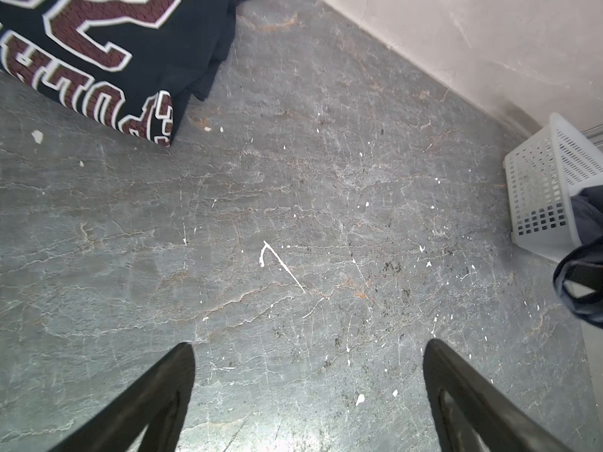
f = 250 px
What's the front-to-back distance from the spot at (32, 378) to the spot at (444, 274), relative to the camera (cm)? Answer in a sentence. I'd say 20.0 cm.
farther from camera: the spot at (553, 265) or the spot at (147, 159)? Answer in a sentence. The spot at (553, 265) is further.
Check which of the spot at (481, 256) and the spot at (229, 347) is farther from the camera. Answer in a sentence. I'd go with the spot at (481, 256).
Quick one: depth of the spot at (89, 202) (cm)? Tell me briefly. Roughly 21.6 cm.
